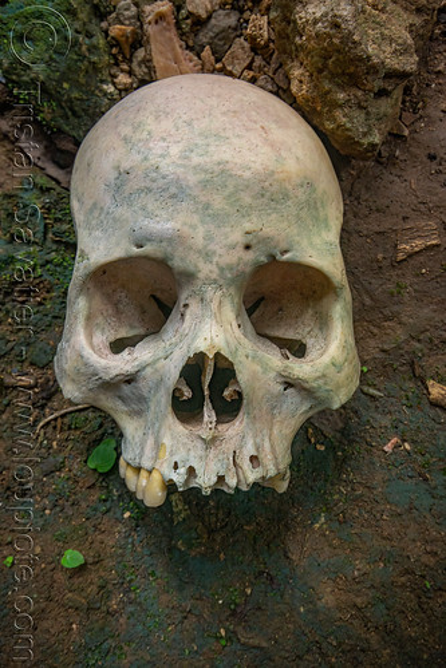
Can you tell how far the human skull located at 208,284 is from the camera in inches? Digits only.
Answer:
10.4
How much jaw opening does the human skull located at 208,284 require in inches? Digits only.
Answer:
4.5
